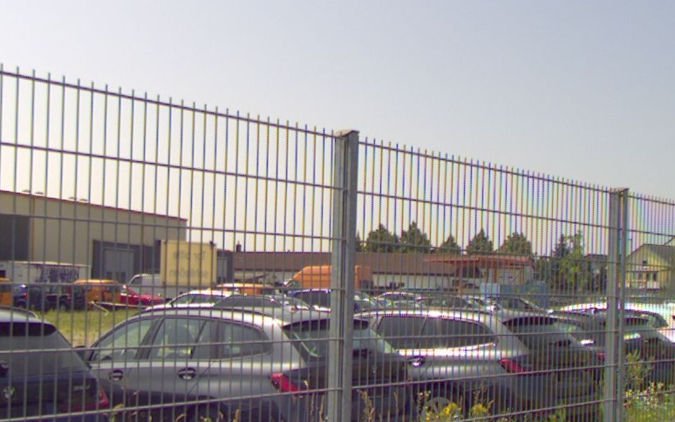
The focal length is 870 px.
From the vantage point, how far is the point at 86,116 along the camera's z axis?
106 inches

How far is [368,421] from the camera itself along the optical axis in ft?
21.4

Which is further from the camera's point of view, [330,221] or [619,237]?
[619,237]

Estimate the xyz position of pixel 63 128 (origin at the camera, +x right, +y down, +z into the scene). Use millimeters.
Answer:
(-827, -241, 2563)

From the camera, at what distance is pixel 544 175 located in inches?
191

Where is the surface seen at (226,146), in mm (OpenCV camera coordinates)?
(-401, -221, 3106)

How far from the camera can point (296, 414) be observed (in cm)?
637

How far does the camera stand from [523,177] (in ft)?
14.9

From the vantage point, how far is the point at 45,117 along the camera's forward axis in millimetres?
2559

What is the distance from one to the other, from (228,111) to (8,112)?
86cm

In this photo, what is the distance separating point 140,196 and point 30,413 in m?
2.60

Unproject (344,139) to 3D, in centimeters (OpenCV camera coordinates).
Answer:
(2, -28, 370)

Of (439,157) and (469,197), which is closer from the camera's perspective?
(439,157)

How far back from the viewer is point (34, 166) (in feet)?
8.07

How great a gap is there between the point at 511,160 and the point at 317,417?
263cm

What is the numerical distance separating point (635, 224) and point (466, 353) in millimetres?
1815

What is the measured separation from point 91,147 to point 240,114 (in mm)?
595

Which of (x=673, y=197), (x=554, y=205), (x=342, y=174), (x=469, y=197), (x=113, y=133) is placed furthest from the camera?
(x=673, y=197)

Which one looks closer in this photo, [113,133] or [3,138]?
[3,138]

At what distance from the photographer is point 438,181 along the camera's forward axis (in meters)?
4.05

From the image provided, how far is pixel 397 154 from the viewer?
3849mm

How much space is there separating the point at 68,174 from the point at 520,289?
2646 mm

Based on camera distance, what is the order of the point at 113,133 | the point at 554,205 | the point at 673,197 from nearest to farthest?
1. the point at 113,133
2. the point at 554,205
3. the point at 673,197
